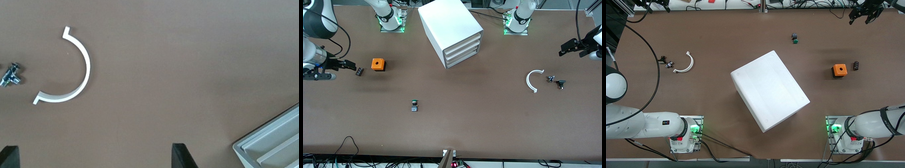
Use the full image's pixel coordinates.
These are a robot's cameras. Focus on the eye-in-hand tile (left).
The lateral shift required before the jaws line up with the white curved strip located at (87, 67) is 5cm to the left.
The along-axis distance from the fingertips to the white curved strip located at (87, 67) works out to 44cm.
